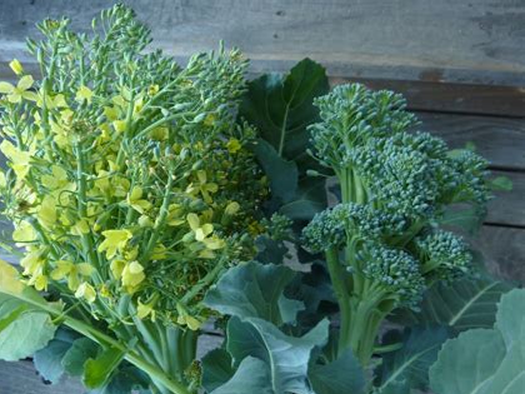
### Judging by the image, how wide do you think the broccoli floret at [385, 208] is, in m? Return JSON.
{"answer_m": 0.112}

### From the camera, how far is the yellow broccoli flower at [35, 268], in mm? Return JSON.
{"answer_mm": 676}

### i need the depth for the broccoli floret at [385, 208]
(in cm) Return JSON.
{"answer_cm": 69.7}

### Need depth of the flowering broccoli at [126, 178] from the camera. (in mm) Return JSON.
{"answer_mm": 675}

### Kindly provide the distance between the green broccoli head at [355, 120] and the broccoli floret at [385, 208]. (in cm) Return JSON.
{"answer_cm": 6.5}

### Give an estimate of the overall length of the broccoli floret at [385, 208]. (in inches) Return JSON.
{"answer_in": 6.9}

